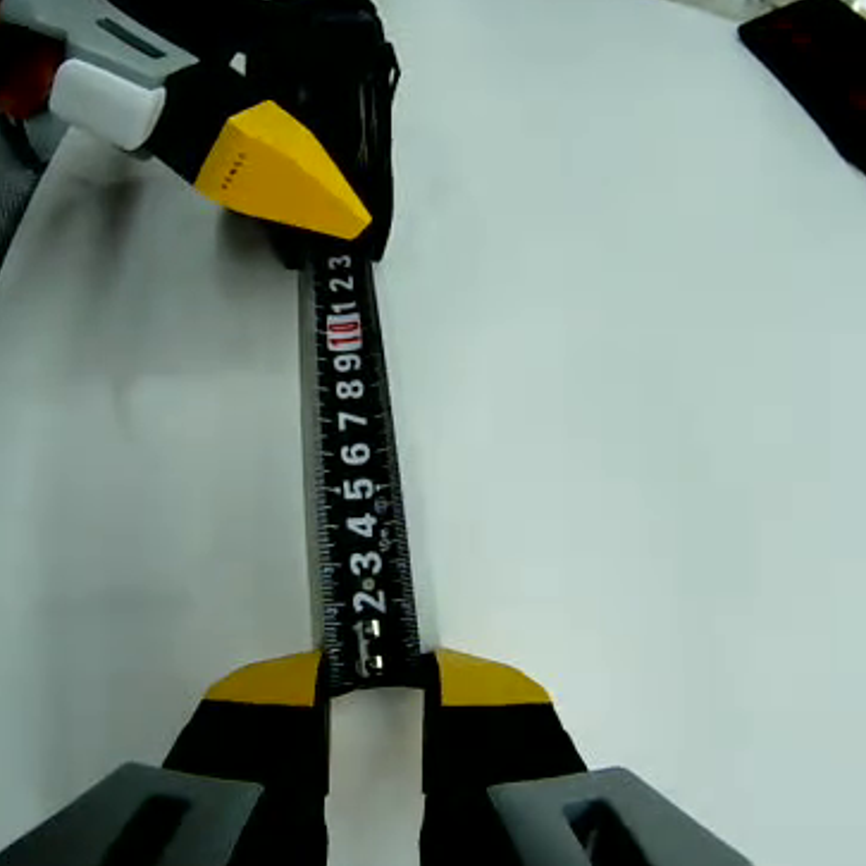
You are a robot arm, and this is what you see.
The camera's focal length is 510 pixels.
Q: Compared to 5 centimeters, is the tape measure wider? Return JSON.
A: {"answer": false}
